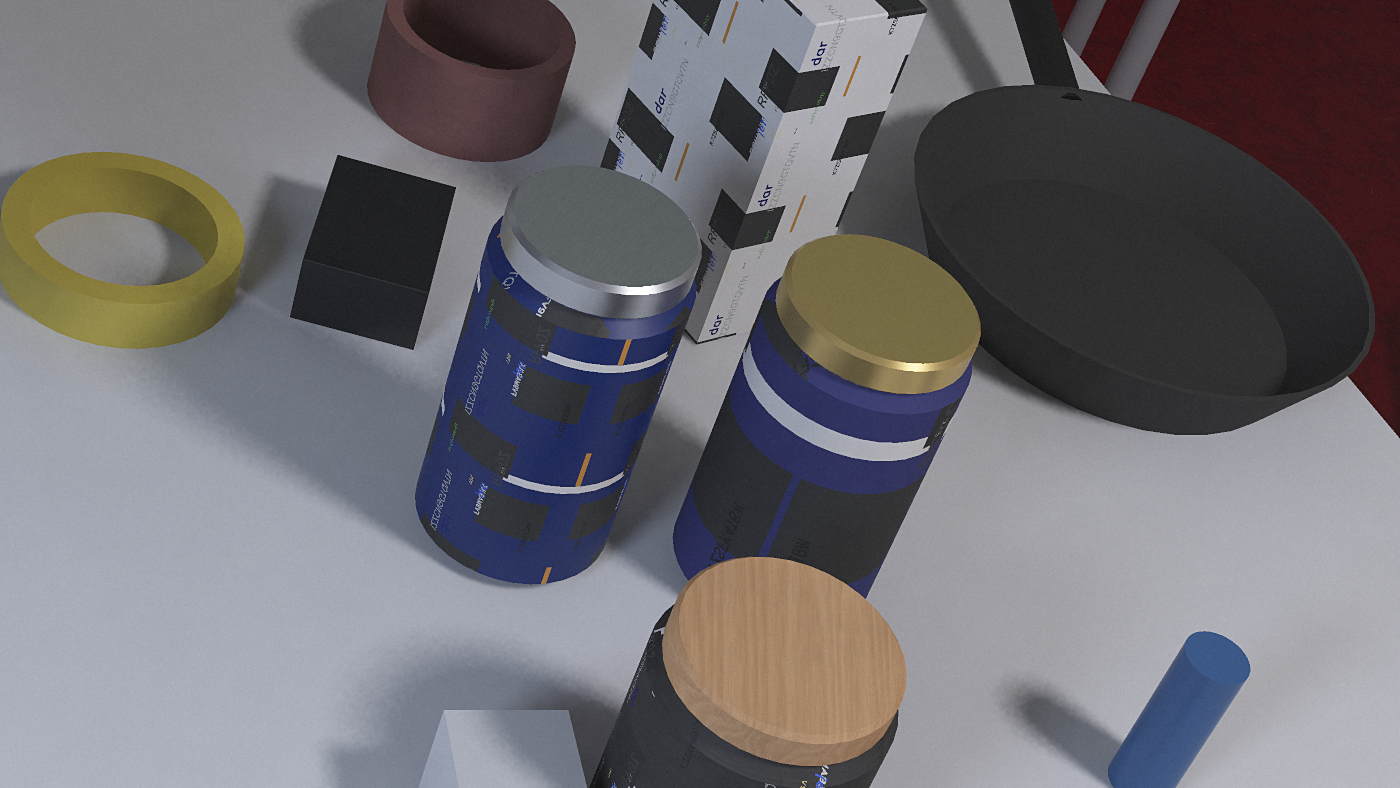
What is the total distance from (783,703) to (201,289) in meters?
0.336

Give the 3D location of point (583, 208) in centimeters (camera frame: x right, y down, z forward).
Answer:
(-4.2, -6.7, 83.8)

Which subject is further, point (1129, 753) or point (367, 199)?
point (367, 199)

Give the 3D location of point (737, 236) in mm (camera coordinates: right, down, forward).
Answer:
(16, -68, 1008)

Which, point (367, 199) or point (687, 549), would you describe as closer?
point (687, 549)

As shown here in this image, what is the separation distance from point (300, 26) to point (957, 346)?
1.456 feet

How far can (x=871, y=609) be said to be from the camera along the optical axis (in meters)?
0.786

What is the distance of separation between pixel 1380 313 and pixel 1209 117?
34.3 cm

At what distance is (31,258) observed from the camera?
0.930 m

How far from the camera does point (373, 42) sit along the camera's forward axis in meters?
1.154

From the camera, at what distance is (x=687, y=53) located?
1009mm

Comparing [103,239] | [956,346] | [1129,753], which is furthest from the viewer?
[103,239]

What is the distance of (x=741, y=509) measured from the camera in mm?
890

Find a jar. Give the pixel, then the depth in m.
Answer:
[557,373], 0.830 m

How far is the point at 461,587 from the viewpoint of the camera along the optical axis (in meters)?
0.897

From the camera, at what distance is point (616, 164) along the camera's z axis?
3.500 feet

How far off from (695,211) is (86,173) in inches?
10.24

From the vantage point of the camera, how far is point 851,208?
1165 mm
